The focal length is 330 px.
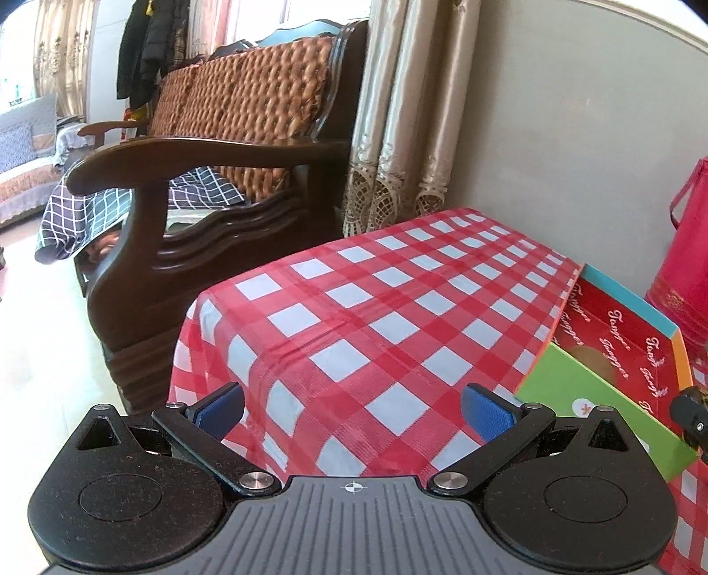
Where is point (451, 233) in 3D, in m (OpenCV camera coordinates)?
(0.147, -0.110, 0.475)

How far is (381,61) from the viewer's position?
0.498 metres

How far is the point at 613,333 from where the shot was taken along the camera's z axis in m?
0.320

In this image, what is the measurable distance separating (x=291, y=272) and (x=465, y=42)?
54.9 centimetres

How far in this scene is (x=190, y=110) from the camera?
1.086 meters

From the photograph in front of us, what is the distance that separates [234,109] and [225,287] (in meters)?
0.861

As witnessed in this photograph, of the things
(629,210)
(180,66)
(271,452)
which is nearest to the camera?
(271,452)

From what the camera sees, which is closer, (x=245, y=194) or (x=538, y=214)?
(x=538, y=214)

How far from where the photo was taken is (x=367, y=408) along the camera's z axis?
0.668ft

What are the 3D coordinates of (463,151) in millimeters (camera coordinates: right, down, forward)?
(231, -324, 613)

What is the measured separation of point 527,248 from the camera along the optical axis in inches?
19.44

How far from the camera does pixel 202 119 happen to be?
3.265 feet

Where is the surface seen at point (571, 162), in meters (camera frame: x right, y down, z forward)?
(0.398, -0.262, 0.467)

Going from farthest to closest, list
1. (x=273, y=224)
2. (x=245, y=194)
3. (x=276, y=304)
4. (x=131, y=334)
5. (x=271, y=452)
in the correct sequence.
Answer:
(x=245, y=194) > (x=273, y=224) > (x=131, y=334) > (x=276, y=304) > (x=271, y=452)

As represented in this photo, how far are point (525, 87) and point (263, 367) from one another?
65.2 cm

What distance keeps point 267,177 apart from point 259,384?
639mm

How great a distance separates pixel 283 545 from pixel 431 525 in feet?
0.085

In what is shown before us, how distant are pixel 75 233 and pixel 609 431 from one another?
0.923 meters

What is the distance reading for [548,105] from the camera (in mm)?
451

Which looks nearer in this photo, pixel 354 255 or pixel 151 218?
pixel 354 255

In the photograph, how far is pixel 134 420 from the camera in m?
0.081

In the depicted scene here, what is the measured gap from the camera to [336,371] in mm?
225

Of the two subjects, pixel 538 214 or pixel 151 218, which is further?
pixel 538 214
